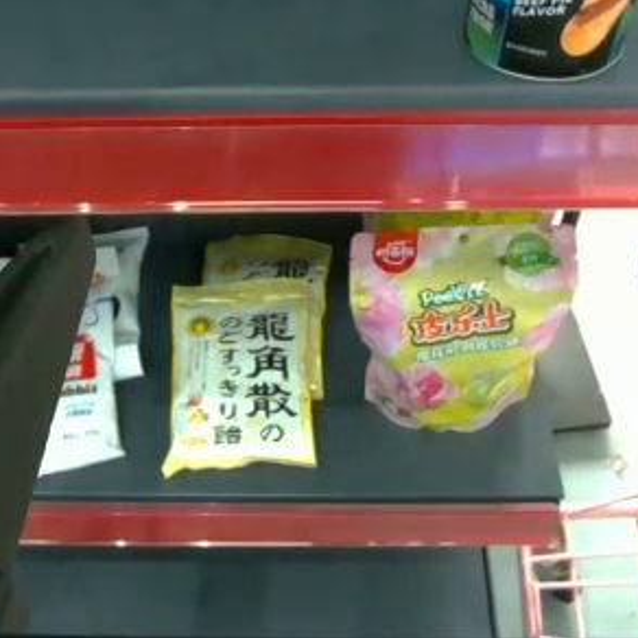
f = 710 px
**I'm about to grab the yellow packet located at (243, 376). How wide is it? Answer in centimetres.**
Close to 13.1 cm.

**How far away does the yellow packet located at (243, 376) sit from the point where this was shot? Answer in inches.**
Roughly 27.8 in.

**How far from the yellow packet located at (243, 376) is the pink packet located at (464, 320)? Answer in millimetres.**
I'd say 235 mm.

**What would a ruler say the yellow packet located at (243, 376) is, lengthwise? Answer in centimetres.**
I'd put the yellow packet located at (243, 376) at 18.9 cm.

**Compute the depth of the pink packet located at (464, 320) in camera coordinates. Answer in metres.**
About 0.593 m.

